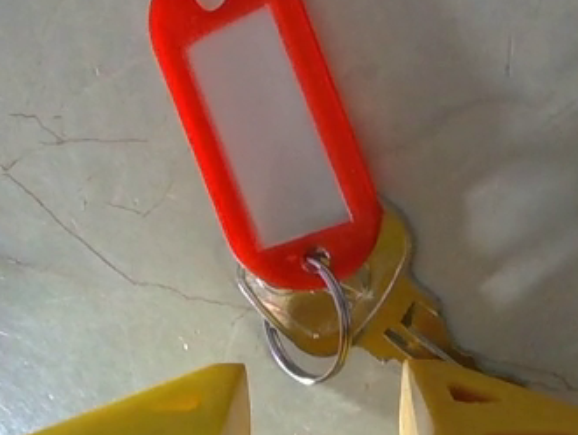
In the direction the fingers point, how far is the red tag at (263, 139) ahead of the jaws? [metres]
About 0.018 m.
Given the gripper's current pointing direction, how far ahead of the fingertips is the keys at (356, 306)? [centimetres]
About 0.7 cm.
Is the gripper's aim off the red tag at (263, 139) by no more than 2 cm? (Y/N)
N.
